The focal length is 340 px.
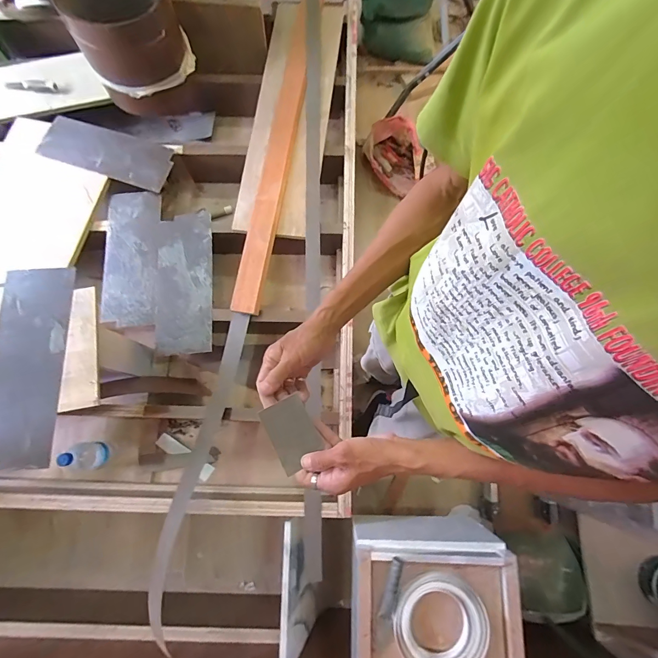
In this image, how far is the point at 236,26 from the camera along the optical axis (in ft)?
3.761

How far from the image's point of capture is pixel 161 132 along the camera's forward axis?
4.357ft

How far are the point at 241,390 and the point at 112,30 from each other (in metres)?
1.032

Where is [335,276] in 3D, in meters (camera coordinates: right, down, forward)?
(0.024, -0.186, 1.233)

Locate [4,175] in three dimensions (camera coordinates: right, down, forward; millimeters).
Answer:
(-1111, -523, 1170)

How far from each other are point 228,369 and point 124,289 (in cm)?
39.5

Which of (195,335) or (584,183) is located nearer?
(584,183)

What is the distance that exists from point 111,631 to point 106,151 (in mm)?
1514

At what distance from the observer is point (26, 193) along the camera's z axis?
1222 millimetres

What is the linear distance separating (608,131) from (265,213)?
1026 millimetres

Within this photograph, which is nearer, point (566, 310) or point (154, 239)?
point (566, 310)

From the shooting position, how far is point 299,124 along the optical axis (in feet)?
3.909

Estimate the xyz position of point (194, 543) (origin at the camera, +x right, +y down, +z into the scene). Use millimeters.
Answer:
(-486, 779, 1195)

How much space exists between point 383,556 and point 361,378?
63.3 cm

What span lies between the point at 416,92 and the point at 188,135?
1.021 meters

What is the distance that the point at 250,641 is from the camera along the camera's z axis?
3.199ft

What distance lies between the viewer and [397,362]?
542 millimetres

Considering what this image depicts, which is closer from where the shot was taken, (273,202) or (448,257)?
(448,257)

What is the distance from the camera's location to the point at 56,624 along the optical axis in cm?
103.4

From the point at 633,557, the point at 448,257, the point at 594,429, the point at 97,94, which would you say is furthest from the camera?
the point at 633,557

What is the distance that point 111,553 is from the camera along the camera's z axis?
1.166m

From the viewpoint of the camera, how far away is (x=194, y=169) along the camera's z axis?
4.014 ft

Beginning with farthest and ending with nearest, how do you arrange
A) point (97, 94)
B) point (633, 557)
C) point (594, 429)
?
point (633, 557), point (97, 94), point (594, 429)
